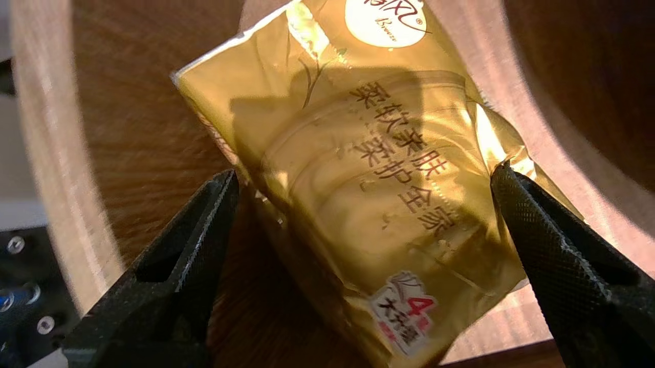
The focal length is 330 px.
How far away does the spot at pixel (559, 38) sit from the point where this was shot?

15.0 centimeters.

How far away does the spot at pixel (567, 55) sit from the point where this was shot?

15.0 centimeters.

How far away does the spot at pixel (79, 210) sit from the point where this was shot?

10.2 centimeters.

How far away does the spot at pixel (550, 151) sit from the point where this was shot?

15.3 centimeters.

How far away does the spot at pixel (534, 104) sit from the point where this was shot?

15.3 centimeters.

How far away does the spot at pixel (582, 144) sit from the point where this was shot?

15.0 centimeters.

